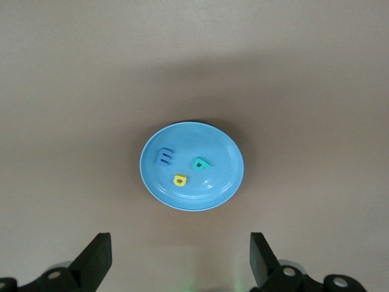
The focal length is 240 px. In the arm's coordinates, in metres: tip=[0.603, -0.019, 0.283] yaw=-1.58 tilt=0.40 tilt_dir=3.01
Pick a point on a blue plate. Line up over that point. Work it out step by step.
Blue plate: at (213, 146)
Going straight down, the gripper lands at: (198, 106)
Gap right in the image ≈ 0.028 m
Gap up in the image ≈ -0.076 m
Image right, in the arm's axes = (cos(yaw), sin(yaw)) = (cos(-1.58), sin(-1.58)) = (-0.009, -1.000)
Image up, in the arm's axes = (-sin(yaw), cos(yaw)) = (1.000, -0.009)
Move = gap right * image right + gap up * image up = 0.028 * (-0.009, -1.000) + (-0.076) * (1.000, -0.009) = (-0.076, -0.027) m
New position = tip + move = (0.603, -0.019) + (-0.076, -0.027) = (0.527, -0.046) m
Length of the move = sqrt((-0.076)^2 + (-0.027)^2) = 0.081 m
Lined up to begin with (within 0.02 m)? 0.081 >= 0.02, so no
